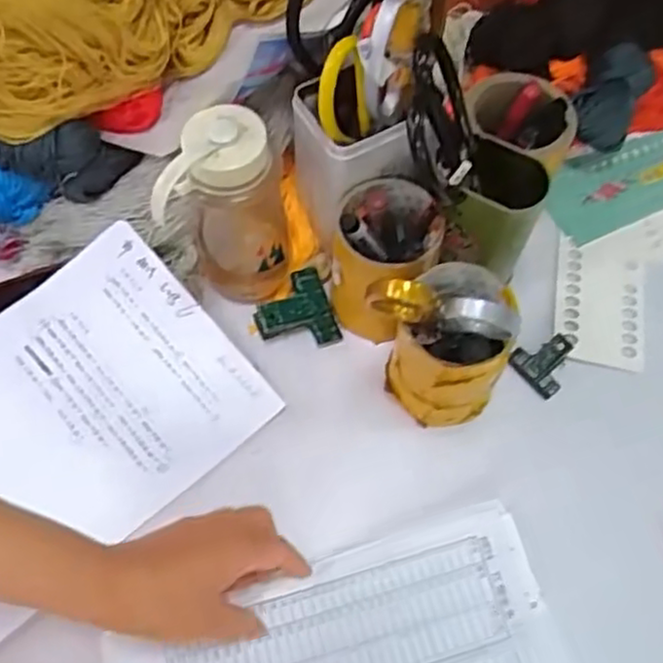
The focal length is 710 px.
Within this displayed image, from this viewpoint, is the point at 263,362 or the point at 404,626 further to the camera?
the point at 263,362

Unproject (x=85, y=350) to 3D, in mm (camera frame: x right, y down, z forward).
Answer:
(-206, 16, 595)

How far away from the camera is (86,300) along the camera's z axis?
1.981ft

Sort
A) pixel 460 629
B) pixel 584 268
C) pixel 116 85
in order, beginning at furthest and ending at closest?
pixel 584 268 → pixel 116 85 → pixel 460 629

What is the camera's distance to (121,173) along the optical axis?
59.5cm

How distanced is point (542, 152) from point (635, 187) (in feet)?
0.606

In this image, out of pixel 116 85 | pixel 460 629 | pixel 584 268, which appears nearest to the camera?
pixel 460 629

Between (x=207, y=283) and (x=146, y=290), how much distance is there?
54 millimetres

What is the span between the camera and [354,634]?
508 millimetres

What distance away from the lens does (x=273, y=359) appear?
0.612 metres

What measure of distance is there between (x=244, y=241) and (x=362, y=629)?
0.326 metres

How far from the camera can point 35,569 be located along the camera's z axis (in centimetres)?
38.6

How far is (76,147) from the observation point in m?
0.572

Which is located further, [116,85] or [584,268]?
[584,268]

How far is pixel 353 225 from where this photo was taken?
52.5 centimetres

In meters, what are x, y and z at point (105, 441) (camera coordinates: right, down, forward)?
(-0.181, 0.088, 0.571)

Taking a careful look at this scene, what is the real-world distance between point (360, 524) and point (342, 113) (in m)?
0.327

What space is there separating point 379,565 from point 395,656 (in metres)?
0.062

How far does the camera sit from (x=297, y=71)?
0.572m

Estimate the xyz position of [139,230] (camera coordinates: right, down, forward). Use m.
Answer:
(-0.163, -0.086, 0.603)

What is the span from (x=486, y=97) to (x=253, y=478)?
37.3cm

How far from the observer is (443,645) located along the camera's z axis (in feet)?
1.651

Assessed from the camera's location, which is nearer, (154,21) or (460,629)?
(460,629)
